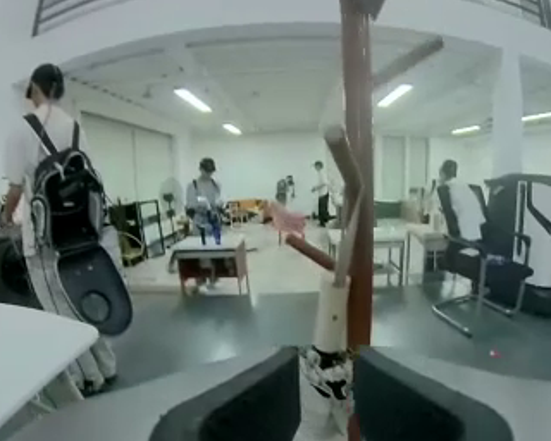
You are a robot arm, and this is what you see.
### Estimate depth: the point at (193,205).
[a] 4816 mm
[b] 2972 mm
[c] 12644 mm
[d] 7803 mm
[b]

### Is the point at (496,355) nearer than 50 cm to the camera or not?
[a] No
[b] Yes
[a]

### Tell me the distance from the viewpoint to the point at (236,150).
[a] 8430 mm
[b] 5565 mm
[b]

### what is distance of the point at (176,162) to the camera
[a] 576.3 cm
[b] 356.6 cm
[a]

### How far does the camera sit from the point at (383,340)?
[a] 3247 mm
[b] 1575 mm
[b]

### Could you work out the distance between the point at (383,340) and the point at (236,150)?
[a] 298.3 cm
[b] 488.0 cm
[b]

